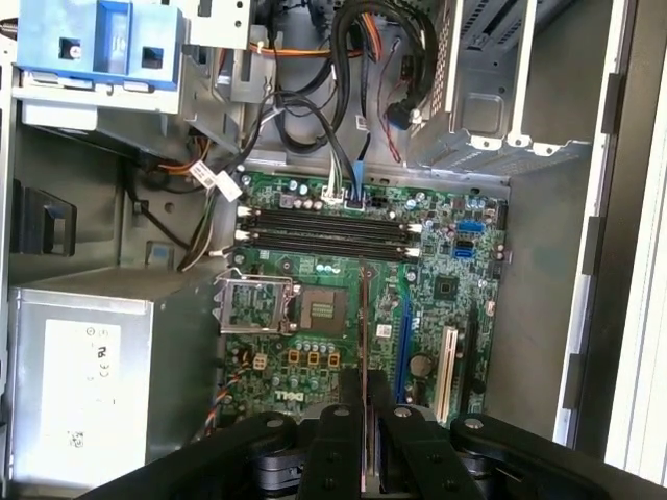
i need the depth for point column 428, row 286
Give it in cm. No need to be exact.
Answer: 38
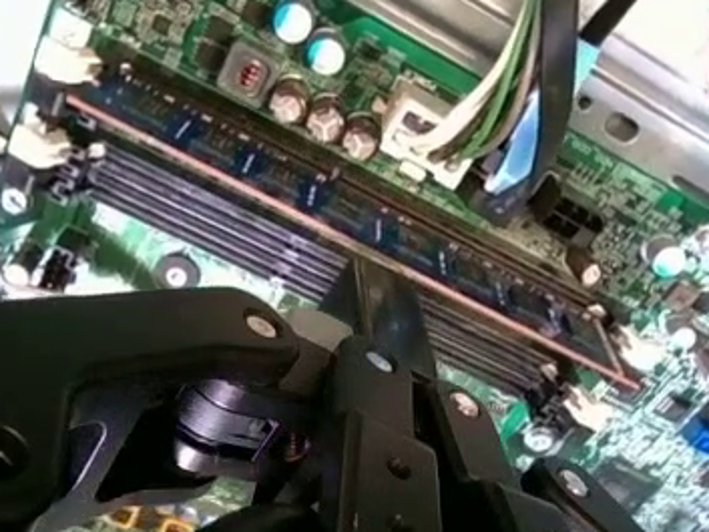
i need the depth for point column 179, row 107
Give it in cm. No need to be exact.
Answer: 17
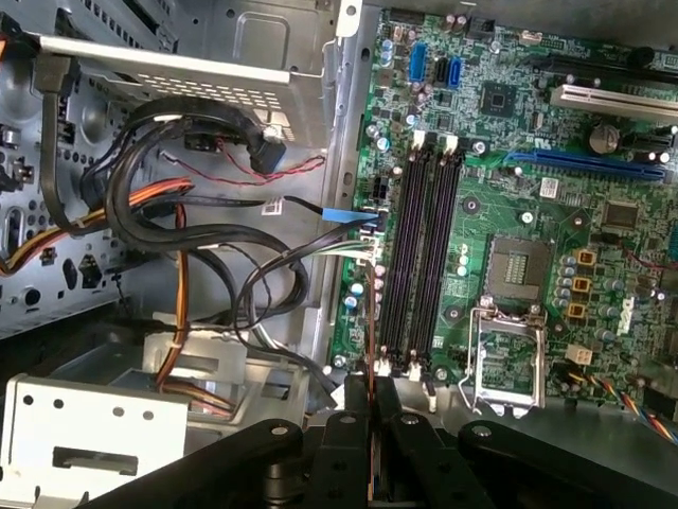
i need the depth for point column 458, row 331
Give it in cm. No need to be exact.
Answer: 29
